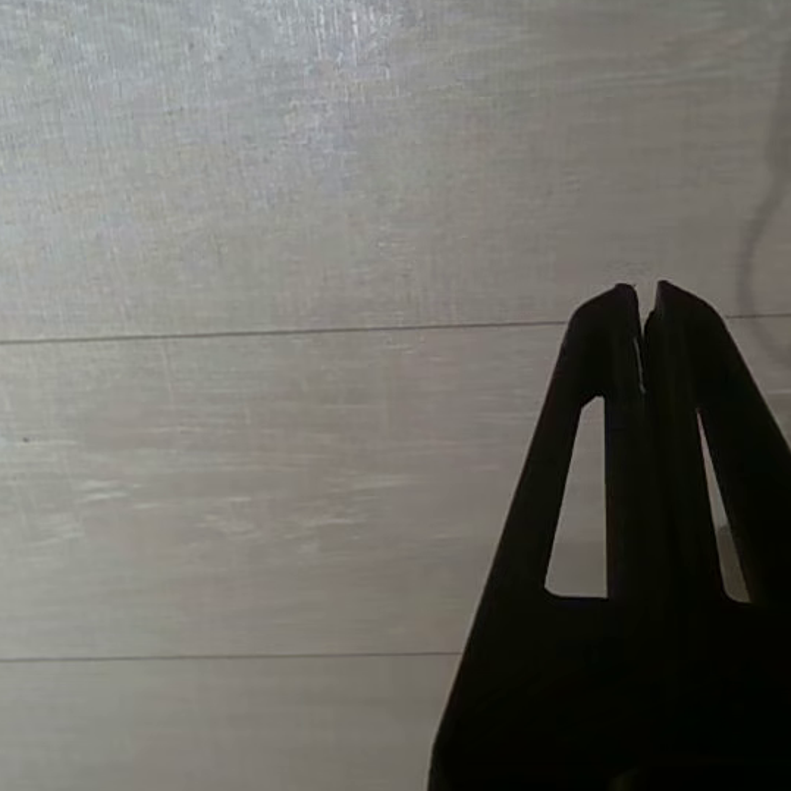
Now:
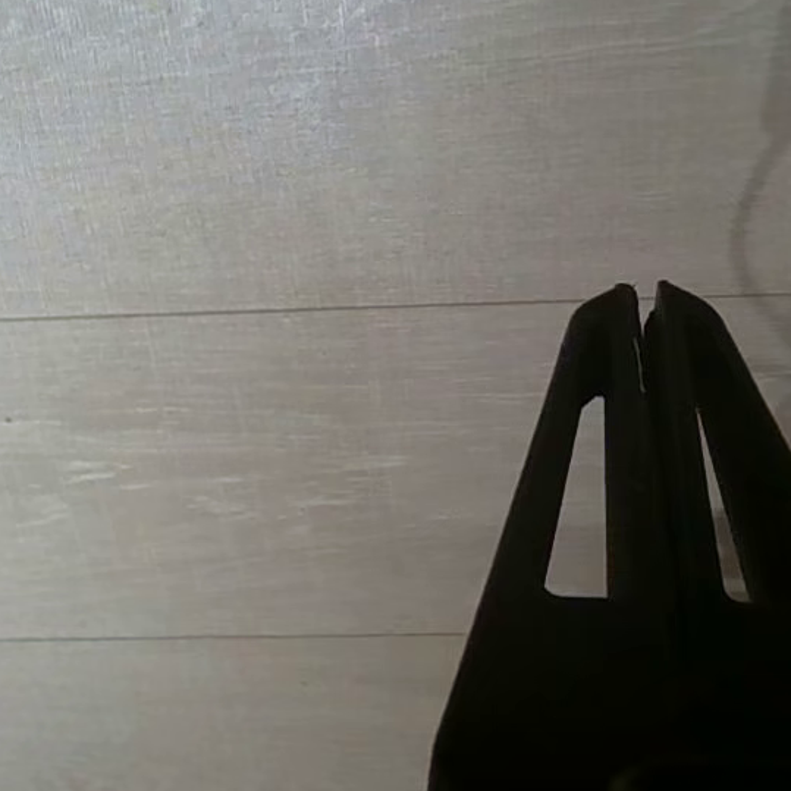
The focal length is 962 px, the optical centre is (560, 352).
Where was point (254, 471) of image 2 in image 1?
[264, 490]
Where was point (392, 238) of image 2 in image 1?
[400, 261]
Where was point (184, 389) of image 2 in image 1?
[197, 409]
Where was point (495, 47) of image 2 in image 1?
[499, 79]
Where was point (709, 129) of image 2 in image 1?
[704, 157]
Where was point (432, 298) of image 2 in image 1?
[438, 320]
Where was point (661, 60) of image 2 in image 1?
[657, 91]
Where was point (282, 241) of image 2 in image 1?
[295, 264]
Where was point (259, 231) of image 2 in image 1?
[272, 255]
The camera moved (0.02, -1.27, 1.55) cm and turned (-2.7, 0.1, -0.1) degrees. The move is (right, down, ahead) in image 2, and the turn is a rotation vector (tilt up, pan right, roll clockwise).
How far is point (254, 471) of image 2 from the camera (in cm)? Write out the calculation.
In image 1: (264, 490)
Lens distortion: small
Without the rotation = (264, 490) rotated by (2.7, -0.1, 0.1) degrees = (264, 444)
Parallax in y = 444 - 471 = -27 px
Pixels from centre = 444 - 352 = 92 px
Depth = (focal length * move down - pixels from centre * move ahead) / parallax = (962 * (-1.27) - 92 * 1.55) / (-27) = (-1221.74 - 142.6) / (-27) = -1364.34 / (-27) = 50.5 cm
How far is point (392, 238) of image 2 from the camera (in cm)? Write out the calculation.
In image 1: (400, 261)
Lens distortion: small
Without the rotation = (400, 261) rotated by (2.7, -0.1, 0.1) degrees = (398, 215)
Parallax in y = 215 - 238 = -23 px
Pixels from centre = 215 - 352 = -137 px
Depth = (focal length * move down - pixels from centre * move ahead) / parallax = (962 * (-1.27) - (-137) * 1.55) / (-23) = (-1221.74 - (-212.35)) / (-23) = -1009.39 / (-23) = 43.9 cm
